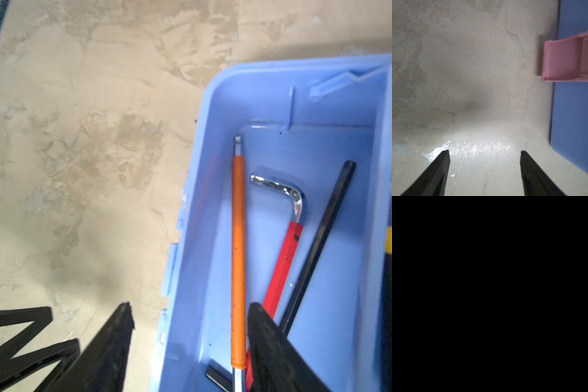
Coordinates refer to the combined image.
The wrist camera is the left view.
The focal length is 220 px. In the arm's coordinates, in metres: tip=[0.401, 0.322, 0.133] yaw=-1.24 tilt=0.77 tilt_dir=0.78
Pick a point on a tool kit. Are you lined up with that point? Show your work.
Tool kit: pixel (320, 88)
Going straight down, the gripper lands at: (233, 282)
Gap right in the image ≈ 0.070 m
Gap up in the image ≈ 0.118 m
Image right, in the arm's axes = (cos(yaw), sin(yaw)) = (cos(-1.24), sin(-1.24)) = (0.325, -0.946)
Image up, in the arm's axes = (-sin(yaw), cos(yaw)) = (0.946, 0.325)
Move = gap right × image right + gap up × image up = 0.070 × (0.325, -0.946) + 0.118 × (0.946, 0.325) = (0.134, -0.028) m
Target = tip + move = (0.401, 0.322) + (0.134, -0.028) = (0.535, 0.294) m
Distance to move = √(0.134² + (-0.028)²) = 0.137 m
Lined up (within 0.02 m)? 0.137 ≥ 0.02, so no
